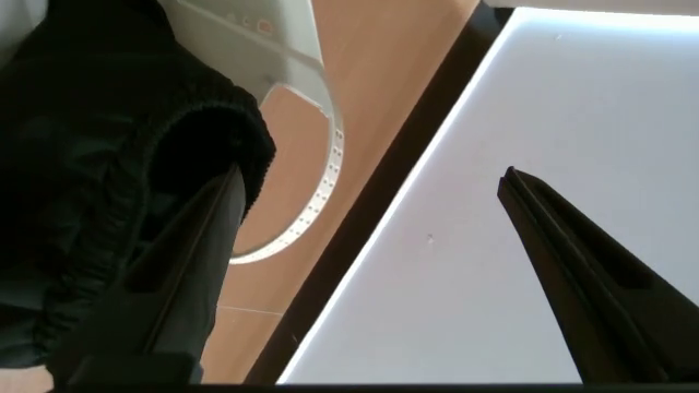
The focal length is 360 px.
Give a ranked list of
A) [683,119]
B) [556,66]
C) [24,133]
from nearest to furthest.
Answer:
1. [24,133]
2. [683,119]
3. [556,66]

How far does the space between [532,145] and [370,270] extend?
1.216 ft

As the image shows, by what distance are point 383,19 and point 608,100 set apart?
0.387m

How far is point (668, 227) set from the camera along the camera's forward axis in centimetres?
44.8

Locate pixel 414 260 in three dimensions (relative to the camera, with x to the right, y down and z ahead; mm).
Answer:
(119, 116, 651)

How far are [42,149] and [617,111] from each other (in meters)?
0.664

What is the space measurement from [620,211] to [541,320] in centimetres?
18.7

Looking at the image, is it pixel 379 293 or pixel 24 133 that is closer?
pixel 24 133

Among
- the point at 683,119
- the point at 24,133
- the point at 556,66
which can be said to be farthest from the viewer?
the point at 556,66

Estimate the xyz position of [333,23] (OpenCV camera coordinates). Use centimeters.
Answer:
(-2.6, -28.3, 57.0)

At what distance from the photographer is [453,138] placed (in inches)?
26.58

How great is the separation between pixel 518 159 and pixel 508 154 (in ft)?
0.065

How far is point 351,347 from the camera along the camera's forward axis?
69.0 centimetres

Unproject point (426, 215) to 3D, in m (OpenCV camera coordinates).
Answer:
(0.142, 0.033, 0.656)

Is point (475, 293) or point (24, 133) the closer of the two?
point (24, 133)

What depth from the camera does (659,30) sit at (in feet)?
1.668

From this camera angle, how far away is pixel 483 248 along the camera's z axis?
577 mm

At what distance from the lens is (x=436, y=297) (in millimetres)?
604

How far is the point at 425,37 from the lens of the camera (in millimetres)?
691

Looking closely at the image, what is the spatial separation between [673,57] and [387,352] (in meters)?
0.631

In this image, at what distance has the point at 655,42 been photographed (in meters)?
0.507

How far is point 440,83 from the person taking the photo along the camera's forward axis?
0.713m

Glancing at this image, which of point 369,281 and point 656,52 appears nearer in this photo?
point 656,52
